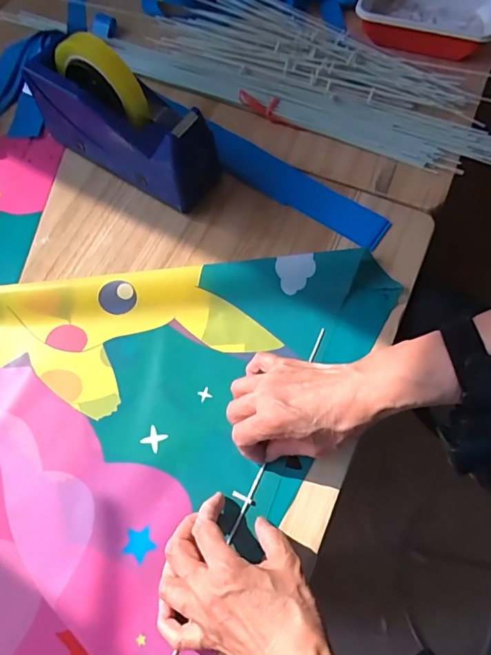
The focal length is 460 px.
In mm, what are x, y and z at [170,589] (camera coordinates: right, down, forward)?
(-55, 193, 340)

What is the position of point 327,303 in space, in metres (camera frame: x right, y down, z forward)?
(0.081, -0.023, 0.451)

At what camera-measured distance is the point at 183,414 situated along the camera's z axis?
422 mm

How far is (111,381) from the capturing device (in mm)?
436

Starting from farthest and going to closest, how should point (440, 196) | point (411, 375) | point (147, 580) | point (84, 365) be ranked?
point (440, 196) > point (84, 365) > point (147, 580) > point (411, 375)

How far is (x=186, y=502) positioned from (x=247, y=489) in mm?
53

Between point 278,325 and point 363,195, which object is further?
point 363,195

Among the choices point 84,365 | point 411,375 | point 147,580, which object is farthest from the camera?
point 84,365

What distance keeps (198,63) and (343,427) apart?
50.0 centimetres

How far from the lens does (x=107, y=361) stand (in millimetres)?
444

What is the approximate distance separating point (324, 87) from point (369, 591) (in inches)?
31.69

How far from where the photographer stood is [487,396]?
0.295 meters

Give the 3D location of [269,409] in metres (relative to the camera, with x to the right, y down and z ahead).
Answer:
(0.018, 0.062, 0.348)

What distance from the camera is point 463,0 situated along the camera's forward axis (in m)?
0.602

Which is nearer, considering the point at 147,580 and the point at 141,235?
the point at 147,580

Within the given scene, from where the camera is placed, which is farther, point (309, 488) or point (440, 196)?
point (440, 196)

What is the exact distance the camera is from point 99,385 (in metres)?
0.435

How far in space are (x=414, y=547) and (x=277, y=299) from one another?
0.616 meters

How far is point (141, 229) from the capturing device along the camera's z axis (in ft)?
1.644

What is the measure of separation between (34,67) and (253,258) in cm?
29.1

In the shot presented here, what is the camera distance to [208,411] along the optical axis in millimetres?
422

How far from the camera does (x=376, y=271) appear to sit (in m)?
0.468

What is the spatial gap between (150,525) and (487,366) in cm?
28.8
